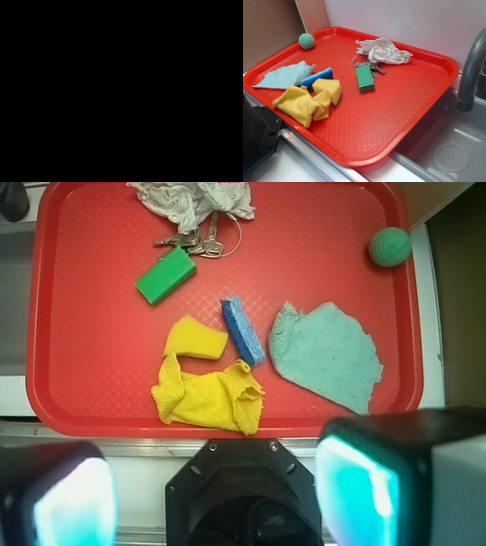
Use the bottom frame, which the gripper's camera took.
I want to know how far the point at x=152, y=371 is from the camera. -> 11.1 in.
I want to know how far the block seen at x=166, y=275 is from the camera. -> 10.8 in.
I want to know how far the point at x=282, y=198 is from the camera. -> 12.4 in.
I want to know how far the point at x=268, y=380 is from the camera. -> 11.7 in.
I want to know how far the point at x=195, y=287 is from the camera. -> 11.6 in.
I want to know how far the point at x=159, y=249 is from the camera. -> 11.5 in.
distance from camera to the point at x=365, y=190? -> 13.1 in.
